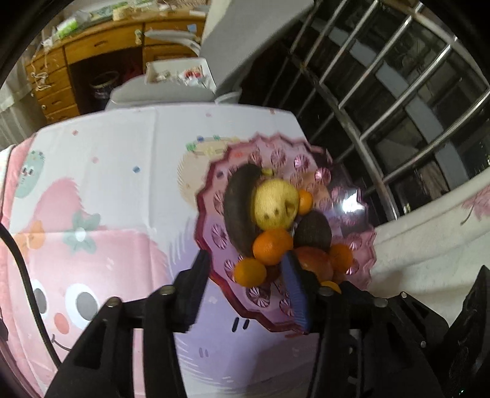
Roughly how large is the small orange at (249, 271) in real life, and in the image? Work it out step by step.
True size ~ 3.2 cm
Edge pixels: (249, 288), (250, 257)
Apparent size = sqrt((250 - 249)**2 + (288 - 257)**2) = 31 px
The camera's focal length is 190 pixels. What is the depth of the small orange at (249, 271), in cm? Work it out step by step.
Depth = focal length * true size / apparent size = 190 * 3.2 / 31 = 19.6 cm
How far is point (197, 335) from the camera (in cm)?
19.7
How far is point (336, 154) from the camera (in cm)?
45.8
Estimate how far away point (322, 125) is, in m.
0.484
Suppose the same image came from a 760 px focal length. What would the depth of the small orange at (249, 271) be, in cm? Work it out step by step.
Depth = focal length * true size / apparent size = 760 * 3.2 / 31 = 78.5 cm
